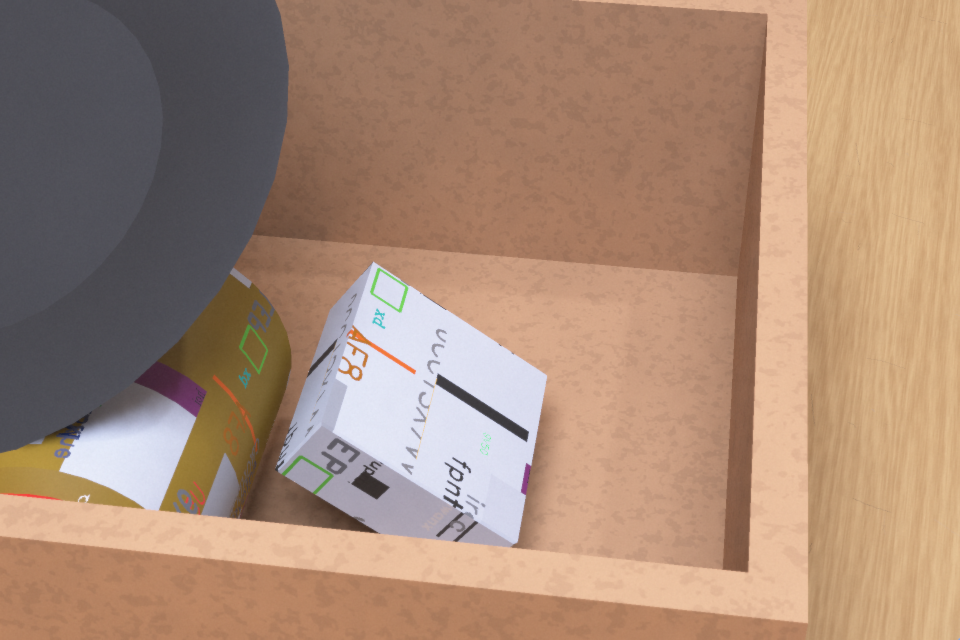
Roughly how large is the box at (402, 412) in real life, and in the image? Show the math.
Physical size: about 8.2 cm
Opposite edges: (313, 359), (526, 488)
Apparent size = sqrt((526 - 313)^2 + (488 - 359)^2) = 249 px
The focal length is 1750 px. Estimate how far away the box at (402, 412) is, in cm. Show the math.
Depth = focal length * physical size / apparent size = 1750 * 8.2 / 249 = 57.6 cm
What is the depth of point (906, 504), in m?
0.597
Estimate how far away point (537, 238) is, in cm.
69.5
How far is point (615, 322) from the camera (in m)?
0.670
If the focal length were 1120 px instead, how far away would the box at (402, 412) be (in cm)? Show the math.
Depth = focal length * physical size / apparent size = 1120 * 8.2 / 249 = 36.9 cm
